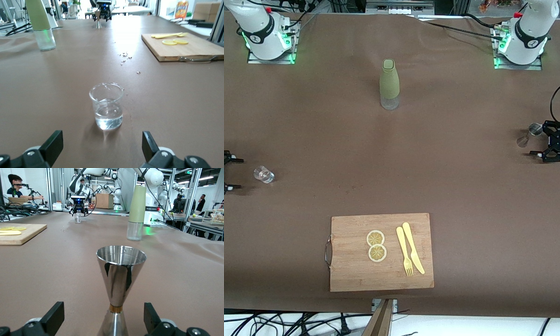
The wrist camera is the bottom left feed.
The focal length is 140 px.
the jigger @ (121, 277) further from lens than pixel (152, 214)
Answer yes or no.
no
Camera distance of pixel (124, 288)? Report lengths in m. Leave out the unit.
0.127
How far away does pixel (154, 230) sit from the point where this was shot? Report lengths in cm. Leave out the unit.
93.4
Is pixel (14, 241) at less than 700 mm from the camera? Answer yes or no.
yes
